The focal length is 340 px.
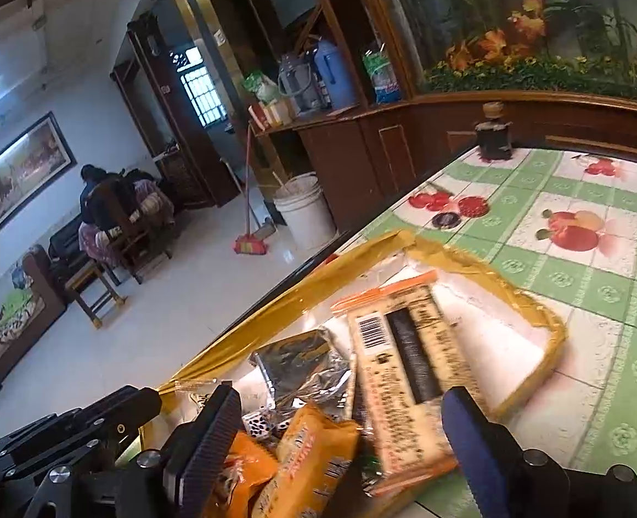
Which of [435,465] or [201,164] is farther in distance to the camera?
[201,164]

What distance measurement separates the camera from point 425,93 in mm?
1241

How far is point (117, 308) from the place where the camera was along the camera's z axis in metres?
2.631

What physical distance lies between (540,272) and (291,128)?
1586 mm

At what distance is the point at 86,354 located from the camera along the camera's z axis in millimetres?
2179

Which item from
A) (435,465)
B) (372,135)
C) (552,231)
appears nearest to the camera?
(435,465)

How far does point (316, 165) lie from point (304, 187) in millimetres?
286

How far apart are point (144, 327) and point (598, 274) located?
2.443 metres

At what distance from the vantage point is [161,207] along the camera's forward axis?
3069 millimetres

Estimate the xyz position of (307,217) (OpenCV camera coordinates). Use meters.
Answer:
(-0.064, -0.241, 1.958)

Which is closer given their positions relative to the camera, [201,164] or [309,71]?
[309,71]

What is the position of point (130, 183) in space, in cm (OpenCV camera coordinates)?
(-179.2, -77.2, 282.9)

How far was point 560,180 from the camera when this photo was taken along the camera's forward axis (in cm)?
37.2

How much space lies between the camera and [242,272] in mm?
2157

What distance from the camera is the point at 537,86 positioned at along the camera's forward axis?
0.878m

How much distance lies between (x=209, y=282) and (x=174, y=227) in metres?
1.985

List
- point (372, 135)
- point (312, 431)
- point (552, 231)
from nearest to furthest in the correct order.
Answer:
point (312, 431), point (552, 231), point (372, 135)

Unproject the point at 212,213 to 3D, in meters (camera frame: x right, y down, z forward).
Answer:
(-1.196, -0.527, 3.664)

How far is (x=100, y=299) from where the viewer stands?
274.3 centimetres

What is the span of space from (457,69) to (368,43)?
17.12 inches

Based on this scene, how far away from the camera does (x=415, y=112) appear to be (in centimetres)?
129.9

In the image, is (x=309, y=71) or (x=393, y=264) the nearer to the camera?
(x=393, y=264)

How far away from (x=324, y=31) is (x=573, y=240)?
1739mm
